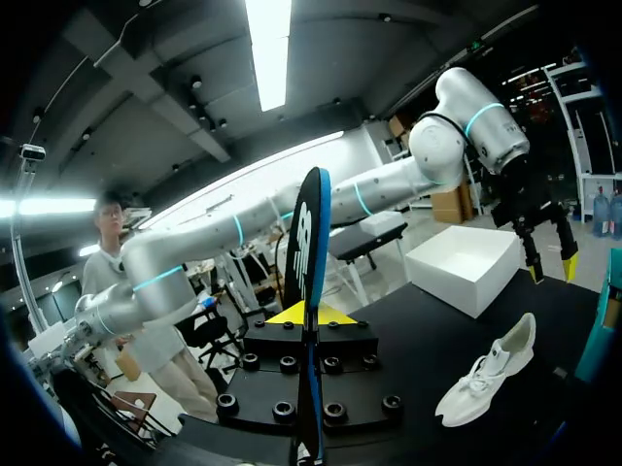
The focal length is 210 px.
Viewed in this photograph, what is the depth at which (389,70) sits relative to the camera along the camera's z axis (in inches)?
120.96

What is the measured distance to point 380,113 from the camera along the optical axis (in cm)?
443.0

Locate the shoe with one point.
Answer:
[486, 373]

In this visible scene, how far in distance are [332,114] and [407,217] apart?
10.594 ft

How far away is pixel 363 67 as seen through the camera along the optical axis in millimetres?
3050

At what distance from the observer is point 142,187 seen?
4.033 m

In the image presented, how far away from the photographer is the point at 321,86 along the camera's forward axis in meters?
3.532

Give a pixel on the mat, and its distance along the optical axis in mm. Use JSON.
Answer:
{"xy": [389, 311], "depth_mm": 694}

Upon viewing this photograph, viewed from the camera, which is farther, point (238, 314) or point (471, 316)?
point (238, 314)

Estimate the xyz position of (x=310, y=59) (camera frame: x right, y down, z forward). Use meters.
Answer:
(-0.032, -2.742, 2.498)

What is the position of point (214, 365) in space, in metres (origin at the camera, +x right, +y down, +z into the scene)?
(-1.137, 1.582, 1.798)

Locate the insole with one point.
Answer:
(309, 292)

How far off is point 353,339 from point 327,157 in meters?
5.106

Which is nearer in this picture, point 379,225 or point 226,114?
point 379,225

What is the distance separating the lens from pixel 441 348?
407mm

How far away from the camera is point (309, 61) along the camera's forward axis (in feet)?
8.367

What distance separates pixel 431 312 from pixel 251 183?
477.3 centimetres

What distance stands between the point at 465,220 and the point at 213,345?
13.418 feet

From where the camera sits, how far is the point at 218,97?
255.7 centimetres

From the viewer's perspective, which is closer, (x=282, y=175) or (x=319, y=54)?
(x=319, y=54)
